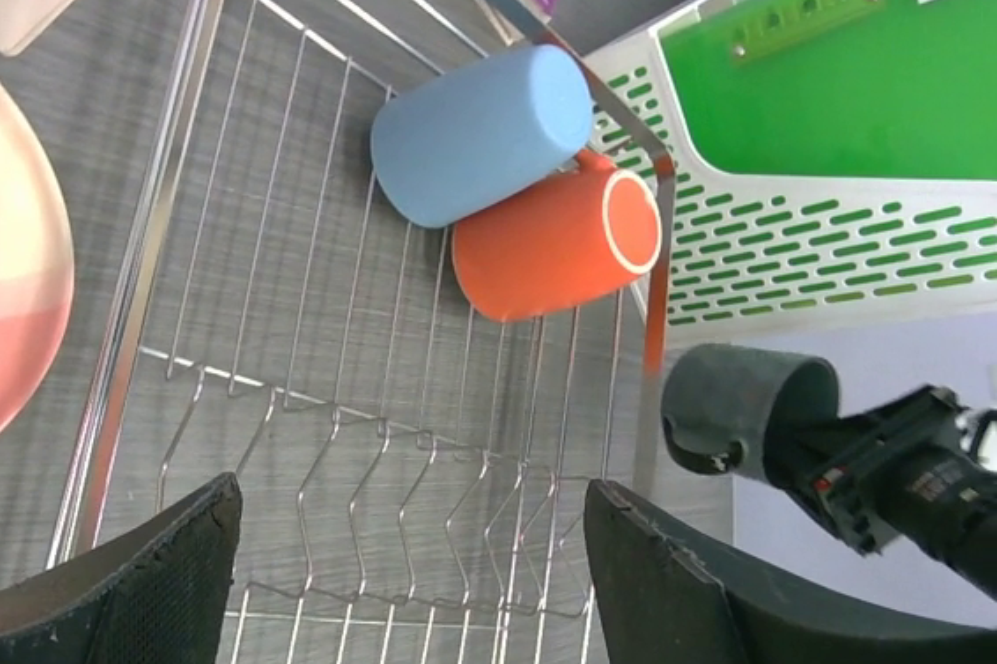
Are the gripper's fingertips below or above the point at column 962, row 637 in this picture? Above
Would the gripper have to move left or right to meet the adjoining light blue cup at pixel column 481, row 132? Right
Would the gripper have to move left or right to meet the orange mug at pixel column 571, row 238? Right
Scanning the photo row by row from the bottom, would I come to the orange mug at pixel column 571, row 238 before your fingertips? No
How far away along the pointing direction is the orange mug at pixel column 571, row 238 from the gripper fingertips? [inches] 8.8in
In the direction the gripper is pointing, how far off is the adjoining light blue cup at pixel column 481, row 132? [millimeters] 240mm
